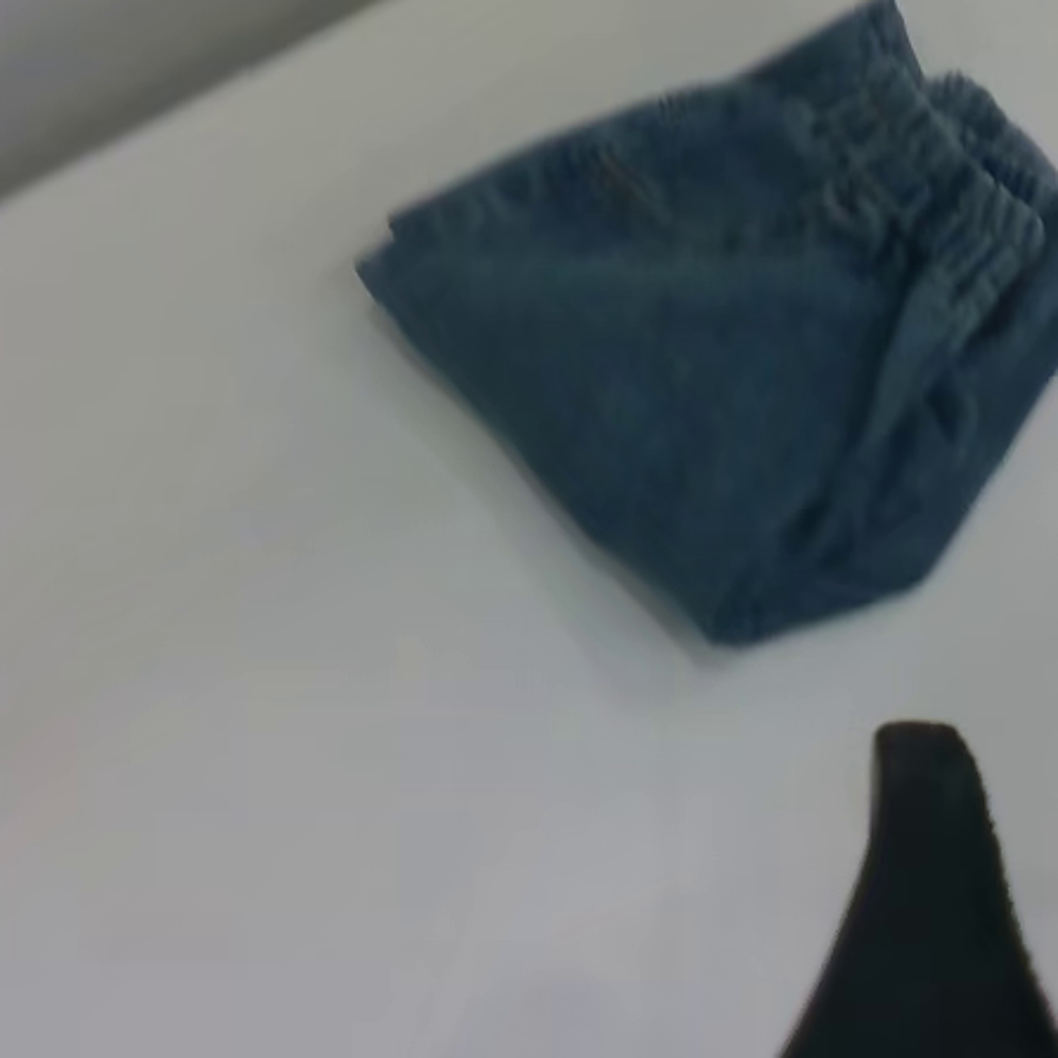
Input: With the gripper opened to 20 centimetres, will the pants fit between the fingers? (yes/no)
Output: no
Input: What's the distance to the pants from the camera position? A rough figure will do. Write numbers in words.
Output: fifty-seven centimetres
